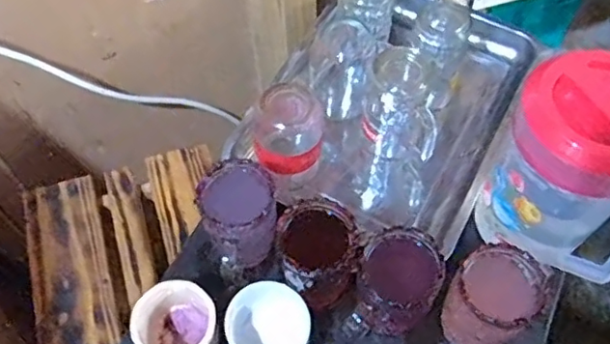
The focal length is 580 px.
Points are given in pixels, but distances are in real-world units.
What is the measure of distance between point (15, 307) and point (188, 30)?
49.4 cm

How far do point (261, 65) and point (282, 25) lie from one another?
0.282 ft

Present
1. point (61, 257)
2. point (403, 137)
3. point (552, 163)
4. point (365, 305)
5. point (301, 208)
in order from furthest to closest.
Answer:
1. point (61, 257)
2. point (403, 137)
3. point (365, 305)
4. point (301, 208)
5. point (552, 163)

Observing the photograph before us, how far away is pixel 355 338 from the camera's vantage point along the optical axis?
1.995 ft

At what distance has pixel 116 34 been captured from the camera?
820 mm

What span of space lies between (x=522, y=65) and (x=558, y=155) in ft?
1.164

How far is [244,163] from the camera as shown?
575 mm

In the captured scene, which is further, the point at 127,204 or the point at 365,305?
the point at 127,204

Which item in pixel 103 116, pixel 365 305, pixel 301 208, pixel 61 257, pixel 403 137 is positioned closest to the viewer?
pixel 301 208

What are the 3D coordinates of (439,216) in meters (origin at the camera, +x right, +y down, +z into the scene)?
(0.169, 0.056, 0.732)

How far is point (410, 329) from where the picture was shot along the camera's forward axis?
603mm

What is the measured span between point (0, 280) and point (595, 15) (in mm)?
1402

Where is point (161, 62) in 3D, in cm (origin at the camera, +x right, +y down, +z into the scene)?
(-21.7, -16.6, 88.6)

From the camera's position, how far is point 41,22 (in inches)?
30.43

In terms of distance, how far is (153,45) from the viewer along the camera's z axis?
0.856 metres

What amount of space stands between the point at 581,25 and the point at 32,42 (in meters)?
1.256

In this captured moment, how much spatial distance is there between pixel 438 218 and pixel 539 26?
892 mm

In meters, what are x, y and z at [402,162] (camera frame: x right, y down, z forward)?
(0.122, -0.011, 0.729)

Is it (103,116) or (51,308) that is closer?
(51,308)

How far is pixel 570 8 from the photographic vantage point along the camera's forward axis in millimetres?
1408

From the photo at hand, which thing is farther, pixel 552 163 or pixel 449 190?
pixel 449 190

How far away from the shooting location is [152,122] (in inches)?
38.54

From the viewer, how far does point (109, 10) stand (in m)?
0.794
